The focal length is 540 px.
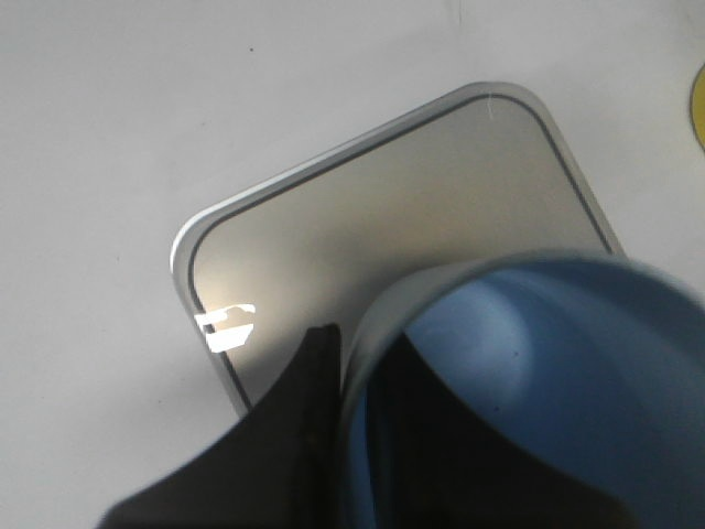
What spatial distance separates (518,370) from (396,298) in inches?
1.56

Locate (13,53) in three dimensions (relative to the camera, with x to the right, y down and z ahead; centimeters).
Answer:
(-12.7, -7.1, 20.5)

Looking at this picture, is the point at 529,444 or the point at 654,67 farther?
the point at 654,67

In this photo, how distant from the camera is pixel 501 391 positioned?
0.15m

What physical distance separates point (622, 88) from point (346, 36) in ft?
0.38

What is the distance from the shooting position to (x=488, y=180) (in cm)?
17.9

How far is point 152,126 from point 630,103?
19.2cm

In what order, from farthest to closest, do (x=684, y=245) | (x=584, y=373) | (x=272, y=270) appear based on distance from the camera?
1. (x=684, y=245)
2. (x=272, y=270)
3. (x=584, y=373)

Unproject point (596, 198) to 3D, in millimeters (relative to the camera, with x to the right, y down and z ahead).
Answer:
(98, -17, 220)

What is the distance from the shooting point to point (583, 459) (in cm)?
12.6

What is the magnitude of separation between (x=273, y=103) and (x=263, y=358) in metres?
0.10

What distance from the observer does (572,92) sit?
8.82 inches

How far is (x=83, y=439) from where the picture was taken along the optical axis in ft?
0.64

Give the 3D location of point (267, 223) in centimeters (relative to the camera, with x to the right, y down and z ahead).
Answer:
(-2.7, -0.6, 17.1)

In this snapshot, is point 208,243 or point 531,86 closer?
point 208,243

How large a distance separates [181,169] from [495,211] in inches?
4.57

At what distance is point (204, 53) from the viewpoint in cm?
21.1

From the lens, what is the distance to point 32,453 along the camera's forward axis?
0.635 feet

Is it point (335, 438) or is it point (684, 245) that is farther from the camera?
point (684, 245)

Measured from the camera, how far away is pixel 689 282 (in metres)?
0.22

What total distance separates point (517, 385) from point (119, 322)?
0.14 metres

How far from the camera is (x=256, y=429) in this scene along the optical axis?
7.5cm

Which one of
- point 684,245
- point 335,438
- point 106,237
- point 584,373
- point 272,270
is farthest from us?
point 684,245
